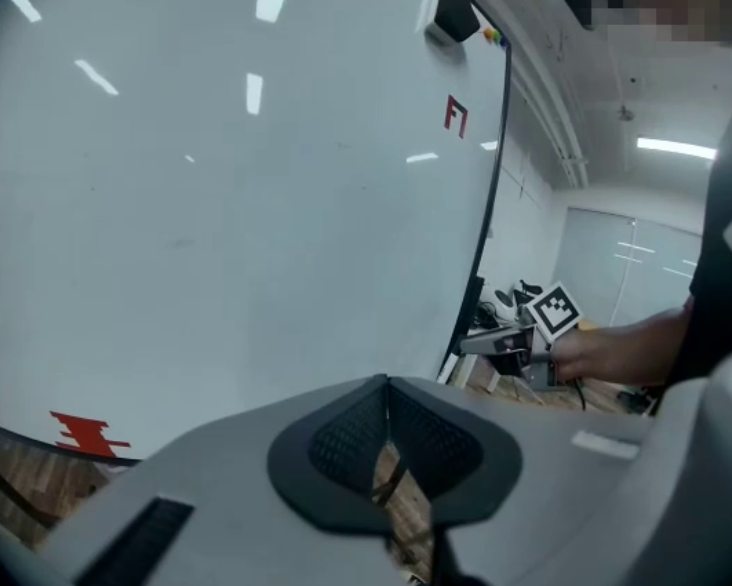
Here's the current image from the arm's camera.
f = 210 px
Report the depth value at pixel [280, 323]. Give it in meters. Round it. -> It's about 0.2 m away.
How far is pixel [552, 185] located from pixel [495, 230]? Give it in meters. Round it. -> Straight line: 2.0 m.
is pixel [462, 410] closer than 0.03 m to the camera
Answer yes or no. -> No
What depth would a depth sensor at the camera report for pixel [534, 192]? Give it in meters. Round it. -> Roughly 2.1 m from the viewpoint.
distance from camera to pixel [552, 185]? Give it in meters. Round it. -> That's 2.3 m.
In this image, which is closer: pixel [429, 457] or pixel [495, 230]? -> Going with pixel [429, 457].
